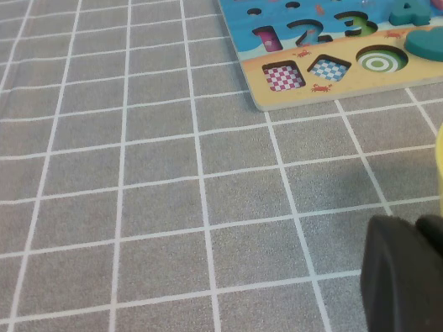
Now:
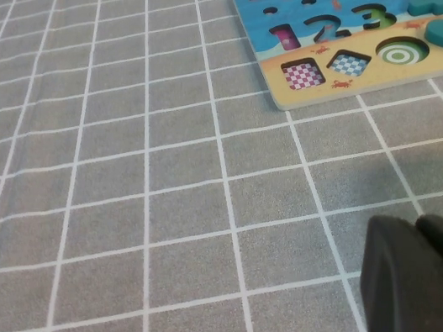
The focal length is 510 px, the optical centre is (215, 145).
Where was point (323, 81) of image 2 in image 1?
[303, 84]
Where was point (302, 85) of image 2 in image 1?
[282, 87]
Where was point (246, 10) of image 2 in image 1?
[230, 10]
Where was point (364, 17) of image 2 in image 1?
[346, 23]
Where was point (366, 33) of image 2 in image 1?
[348, 39]
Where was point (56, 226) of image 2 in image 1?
[25, 216]
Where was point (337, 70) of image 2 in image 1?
[317, 74]
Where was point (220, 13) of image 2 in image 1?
[204, 10]
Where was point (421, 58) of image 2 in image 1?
[400, 67]
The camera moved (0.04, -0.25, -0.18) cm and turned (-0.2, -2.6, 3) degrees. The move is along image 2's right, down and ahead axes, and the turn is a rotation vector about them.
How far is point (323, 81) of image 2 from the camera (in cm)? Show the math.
Same point in image 1: (303, 84)
Lens distortion: small
With the camera's turn undone = (303, 84) rotated by (0.2, 2.6, -3) degrees = (324, 76)
Parallax in y = 76 - 81 = -5 px, too small to triangulate
Estimated depth: about 34.6 cm
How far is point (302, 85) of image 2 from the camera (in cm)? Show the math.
Same point in image 1: (282, 87)
Lens distortion: small
With the camera's turn undone = (282, 87) rotated by (0.2, 2.6, -3) degrees = (303, 81)
Parallax in y = 81 - 85 = -4 px, too small to triangulate
Estimated depth: about 34.7 cm
